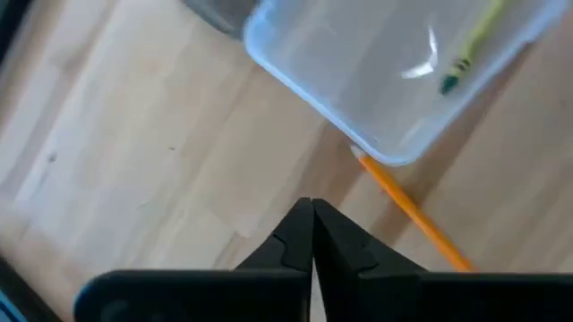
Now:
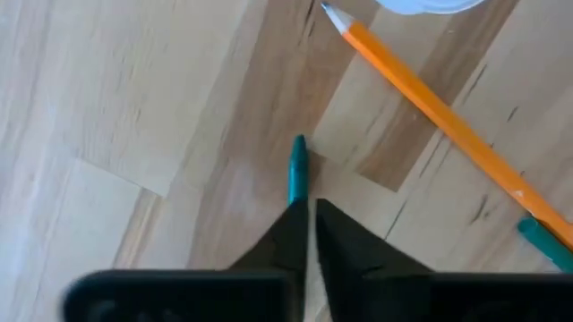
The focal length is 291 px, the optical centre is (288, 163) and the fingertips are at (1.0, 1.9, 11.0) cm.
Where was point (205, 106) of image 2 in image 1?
[279, 189]
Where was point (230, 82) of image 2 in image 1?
[293, 179]
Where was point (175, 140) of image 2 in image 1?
[259, 204]
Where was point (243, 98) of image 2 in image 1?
[299, 188]
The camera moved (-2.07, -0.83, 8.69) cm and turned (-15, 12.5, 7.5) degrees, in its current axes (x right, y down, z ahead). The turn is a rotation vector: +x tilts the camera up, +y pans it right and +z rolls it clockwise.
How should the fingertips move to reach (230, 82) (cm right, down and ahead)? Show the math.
Match in image 1: (293, 179)
Lens distortion: small
Without the rotation = (293, 179) rotated by (15, -12.5, -7.5) degrees = (225, 105)
Disparity in y = 105 - 82 = 23 px
Pixels from centre = 105 - 163 = -58 px
Depth = (focal length · move down - pixels from centre · move ahead) / disparity = (291 · (-0.83) - (-58) · 8.69) / 23 = (-241.53 - (-504.02)) / 23 = 262.49 / 23 = 11.4 cm
Right of the camera = (x - centre x) · depth / focal length = (230 - 288) · 11.4 / 291 = -2.3 cm
Down from the camera = (y - centre y) · depth / focal length = (82 - 163) · 11.4 / 291 = -3.2 cm
Offset = (right, down, depth) - fingertips = (-2.3, -3.2, 11.4) - (1.0, 1.9, 11.0) = (-3.3, -5.1, 0.4) cm
Between the fingers? no
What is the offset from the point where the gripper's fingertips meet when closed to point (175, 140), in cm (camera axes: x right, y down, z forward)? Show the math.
Match in image 1: (259, 204)
Lens distortion: small
Without the rotation = (259, 204) rotated by (15, -12.5, -7.5) degrees = (193, 135)
Disparity in x = 193 - 175 = 18 px
Pixels from centre = 193 - 288 = -95 px
Depth = (focal length · move right - pixels from centre · move ahead) / disparity = (291 · (-2.07) - (-95) · 8.69) / 18 = (-602.37 - (-825.55)) / 18 = 223.18 / 18 = 12.4 cm
Right of the camera = (x - centre x) · depth / focal length = (175 - 288) · 12.4 / 291 = -4.8 cm
Down from the camera = (y - centre y) · depth / focal length = (140 - 163) · 12.4 / 291 = -1.0 cm
Offset = (right, down, depth) - fingertips = (-4.8, -1.0, 12.4) - (1.0, 1.9, 11.0) = (-5.8, -2.9, 1.4) cm
Between the fingers? no
